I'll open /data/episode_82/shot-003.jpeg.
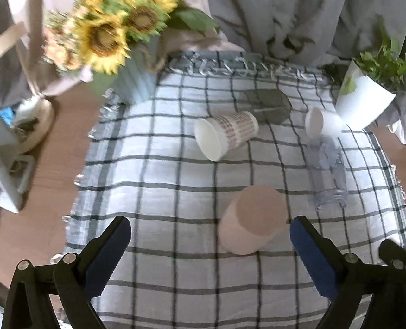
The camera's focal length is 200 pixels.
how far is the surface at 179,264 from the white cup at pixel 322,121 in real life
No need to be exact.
approximately 35 centimeters

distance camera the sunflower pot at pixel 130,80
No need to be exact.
approximately 34 centimeters

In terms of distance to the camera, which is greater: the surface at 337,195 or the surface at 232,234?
the surface at 337,195

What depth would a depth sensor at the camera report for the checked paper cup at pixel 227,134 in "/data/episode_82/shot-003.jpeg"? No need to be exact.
approximately 29 centimeters

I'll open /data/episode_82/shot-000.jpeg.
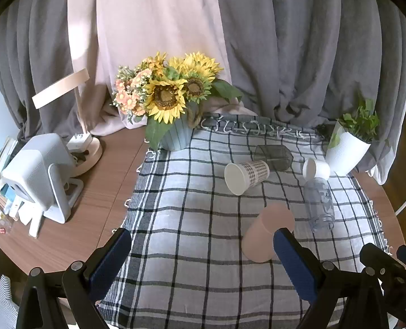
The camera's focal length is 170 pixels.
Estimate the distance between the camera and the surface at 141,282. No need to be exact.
approximately 24 centimeters

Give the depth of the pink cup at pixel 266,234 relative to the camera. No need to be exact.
approximately 22 centimeters

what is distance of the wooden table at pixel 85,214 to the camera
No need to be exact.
approximately 34 centimeters

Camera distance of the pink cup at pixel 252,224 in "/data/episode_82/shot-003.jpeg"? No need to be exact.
approximately 18 centimeters

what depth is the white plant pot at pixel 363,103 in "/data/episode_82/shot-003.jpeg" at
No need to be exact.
approximately 32 centimeters

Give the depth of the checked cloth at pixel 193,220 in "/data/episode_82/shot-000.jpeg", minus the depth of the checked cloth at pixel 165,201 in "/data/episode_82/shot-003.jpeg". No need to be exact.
5 centimeters

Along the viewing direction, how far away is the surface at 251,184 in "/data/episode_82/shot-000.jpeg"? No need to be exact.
approximately 36 centimeters

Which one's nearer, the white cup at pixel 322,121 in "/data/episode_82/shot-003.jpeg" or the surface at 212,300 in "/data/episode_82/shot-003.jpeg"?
the surface at 212,300 in "/data/episode_82/shot-003.jpeg"

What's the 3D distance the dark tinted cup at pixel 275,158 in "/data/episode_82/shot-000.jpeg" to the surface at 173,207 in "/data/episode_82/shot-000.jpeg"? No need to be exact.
approximately 28 centimeters

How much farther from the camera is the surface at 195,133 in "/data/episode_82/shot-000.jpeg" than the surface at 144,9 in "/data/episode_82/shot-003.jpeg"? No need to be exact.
37 centimeters

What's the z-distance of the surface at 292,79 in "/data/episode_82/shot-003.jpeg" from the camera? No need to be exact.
approximately 46 centimeters

